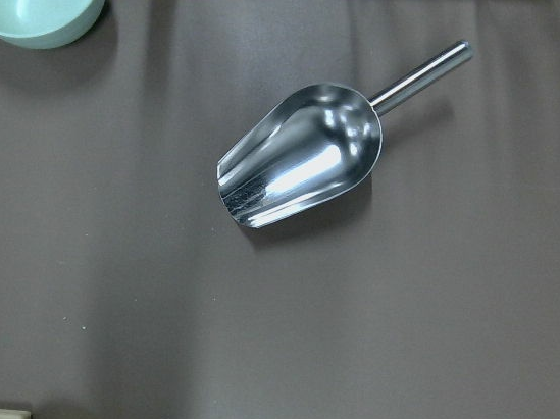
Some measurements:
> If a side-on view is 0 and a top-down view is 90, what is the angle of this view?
77 degrees
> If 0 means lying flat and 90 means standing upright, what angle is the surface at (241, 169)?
15 degrees
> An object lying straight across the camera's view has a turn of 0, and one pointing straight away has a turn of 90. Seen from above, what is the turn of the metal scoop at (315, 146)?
26 degrees
